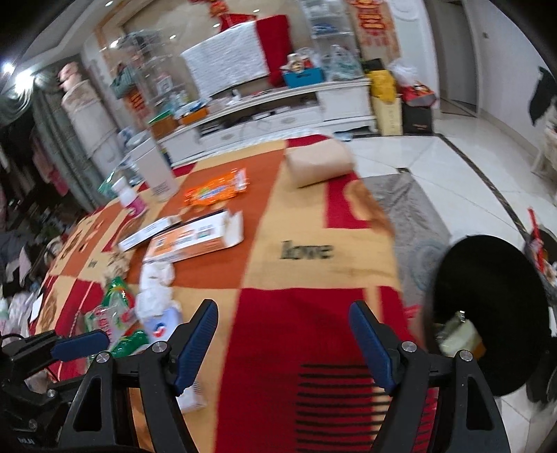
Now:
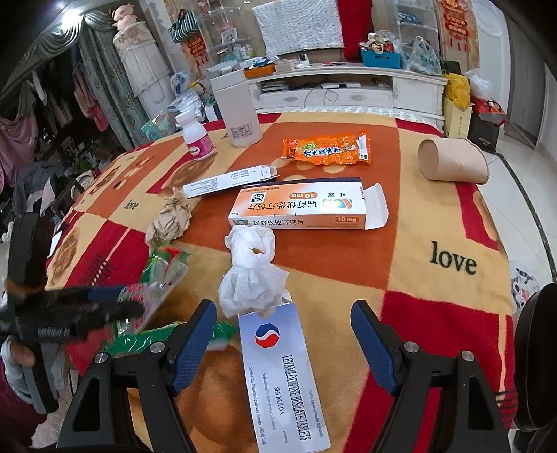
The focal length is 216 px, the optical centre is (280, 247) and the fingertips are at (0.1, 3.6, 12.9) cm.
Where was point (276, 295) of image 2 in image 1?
[166, 304]
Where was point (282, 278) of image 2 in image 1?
[168, 292]
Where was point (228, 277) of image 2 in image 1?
[138, 297]
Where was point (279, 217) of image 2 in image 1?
[171, 253]
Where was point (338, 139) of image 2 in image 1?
[225, 178]
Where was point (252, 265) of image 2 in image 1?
[148, 287]
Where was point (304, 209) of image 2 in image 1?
[185, 243]
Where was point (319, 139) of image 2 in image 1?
[210, 183]
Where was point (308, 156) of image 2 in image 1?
[202, 199]
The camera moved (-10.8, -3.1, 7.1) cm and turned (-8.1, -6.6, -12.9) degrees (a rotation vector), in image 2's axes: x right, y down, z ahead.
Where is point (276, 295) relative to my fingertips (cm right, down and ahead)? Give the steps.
In image 1: (166, 304)
Lens distortion: too large to triangulate
Estimated depth ≈ 15.7 cm
Right of the camera = (x - centre x) * depth / focal length = (276 - 280) * 15.7 / 216 = -0.3 cm
Down from the camera = (y - centre y) * depth / focal length = (295 - 247) * 15.7 / 216 = 3.5 cm
From the fingertips = (right, down, depth) - fingertips = (-0.3, 3.5, 15.7) - (0.1, 3.6, 12.9) = (-0.4, -0.1, 2.8) cm
Between the fingers? no
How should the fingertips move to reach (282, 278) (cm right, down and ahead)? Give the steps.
In image 1: (168, 292)
Lens distortion: too large to triangulate
Estimated depth ≈ 15.9 cm
Right of the camera = (x - centre x) * depth / focal length = (282 - 280) * 15.9 / 216 = 0.1 cm
Down from the camera = (y - centre y) * depth / focal length = (278 - 247) * 15.9 / 216 = 2.3 cm
From the fingertips = (right, down, depth) - fingertips = (0.1, 2.3, 15.9) - (0.1, 3.6, 12.9) = (0.0, -1.3, 3.0) cm
Between the fingers? no
